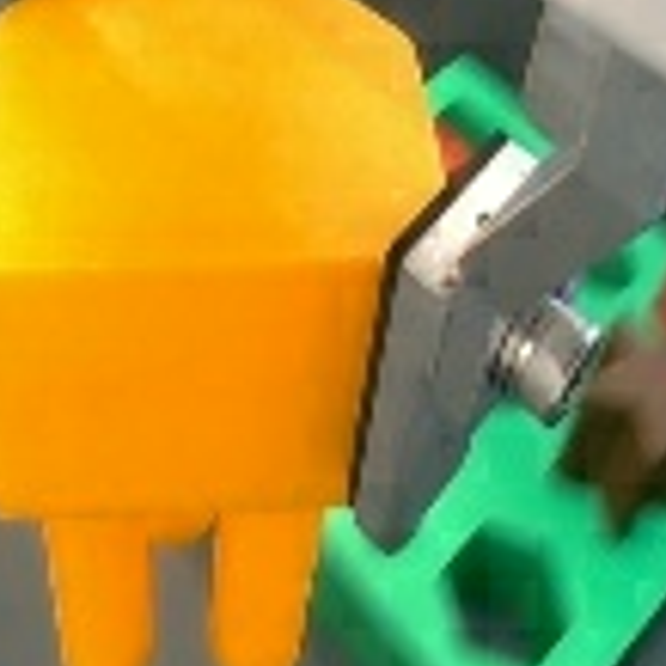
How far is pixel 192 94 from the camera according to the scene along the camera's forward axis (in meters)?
0.131

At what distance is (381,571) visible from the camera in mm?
404

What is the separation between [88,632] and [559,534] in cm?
29.4

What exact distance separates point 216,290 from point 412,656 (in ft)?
0.975

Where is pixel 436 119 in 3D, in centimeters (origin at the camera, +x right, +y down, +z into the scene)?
(5.3, -8.4, 53.4)

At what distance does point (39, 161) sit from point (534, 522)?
338 mm

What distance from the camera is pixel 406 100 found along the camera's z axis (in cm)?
13.6

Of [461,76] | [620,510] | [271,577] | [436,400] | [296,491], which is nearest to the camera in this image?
[436,400]

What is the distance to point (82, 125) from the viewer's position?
125mm

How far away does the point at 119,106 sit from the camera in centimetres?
12.8

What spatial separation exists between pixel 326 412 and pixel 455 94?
43.4cm

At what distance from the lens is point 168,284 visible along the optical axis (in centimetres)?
11.4

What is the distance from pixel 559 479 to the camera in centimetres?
43.7

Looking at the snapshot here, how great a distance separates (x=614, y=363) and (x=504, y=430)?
0.054 m

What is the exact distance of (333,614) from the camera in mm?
430

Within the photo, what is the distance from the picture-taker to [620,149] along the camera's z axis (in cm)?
9.3

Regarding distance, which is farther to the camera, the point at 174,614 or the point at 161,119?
the point at 174,614

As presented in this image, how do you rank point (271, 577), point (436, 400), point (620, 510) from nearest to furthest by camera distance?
point (436, 400), point (271, 577), point (620, 510)

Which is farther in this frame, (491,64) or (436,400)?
(491,64)

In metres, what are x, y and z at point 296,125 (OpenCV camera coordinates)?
(-0.005, -0.020, 0.130)

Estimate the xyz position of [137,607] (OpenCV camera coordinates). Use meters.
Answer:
(-0.035, 0.037, 0.167)

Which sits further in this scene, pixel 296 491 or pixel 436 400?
pixel 296 491
